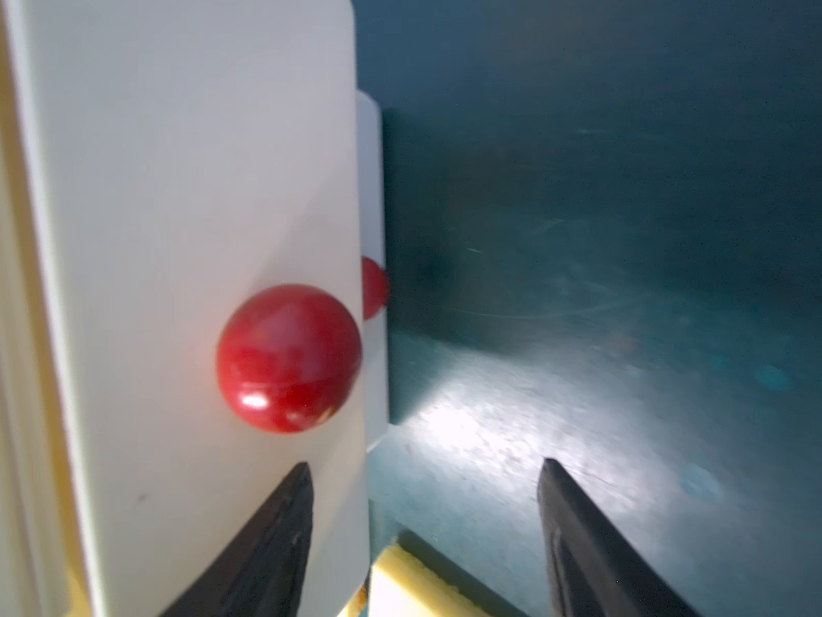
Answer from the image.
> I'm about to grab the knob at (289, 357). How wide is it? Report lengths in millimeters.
38 millimeters.
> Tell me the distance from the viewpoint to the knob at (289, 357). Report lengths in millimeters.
92 millimeters.
